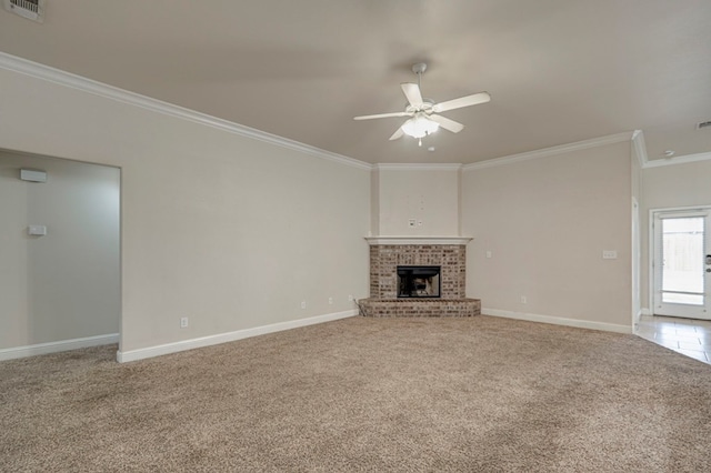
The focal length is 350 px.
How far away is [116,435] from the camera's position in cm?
227

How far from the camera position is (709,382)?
3201 mm

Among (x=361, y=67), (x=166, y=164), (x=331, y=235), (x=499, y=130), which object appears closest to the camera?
(x=361, y=67)

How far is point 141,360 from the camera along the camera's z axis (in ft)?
12.4

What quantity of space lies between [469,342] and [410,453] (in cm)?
267

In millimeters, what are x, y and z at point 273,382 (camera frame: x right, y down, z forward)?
(-743, 1329, 3166)

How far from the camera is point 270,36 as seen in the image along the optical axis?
273cm

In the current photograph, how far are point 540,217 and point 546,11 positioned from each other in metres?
4.07

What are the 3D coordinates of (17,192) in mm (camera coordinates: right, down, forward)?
(-3860, -501, 3973)

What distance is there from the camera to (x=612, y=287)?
511 centimetres

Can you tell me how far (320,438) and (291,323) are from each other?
10.5ft

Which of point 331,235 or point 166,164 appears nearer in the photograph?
point 166,164

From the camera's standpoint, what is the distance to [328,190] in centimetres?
607

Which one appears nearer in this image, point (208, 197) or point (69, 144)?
point (69, 144)

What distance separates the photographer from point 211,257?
175 inches

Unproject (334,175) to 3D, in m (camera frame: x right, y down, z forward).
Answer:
(-0.37, -1.08, 6.20)

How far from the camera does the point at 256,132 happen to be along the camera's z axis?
4906 millimetres

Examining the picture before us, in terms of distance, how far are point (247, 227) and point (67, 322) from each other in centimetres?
244

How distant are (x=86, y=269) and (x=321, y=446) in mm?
4145

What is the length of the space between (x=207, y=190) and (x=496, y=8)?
3644 millimetres

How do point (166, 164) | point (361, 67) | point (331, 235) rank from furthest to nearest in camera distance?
point (331, 235)
point (166, 164)
point (361, 67)

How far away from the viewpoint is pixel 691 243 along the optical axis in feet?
20.2

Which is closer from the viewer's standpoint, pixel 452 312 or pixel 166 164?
pixel 166 164
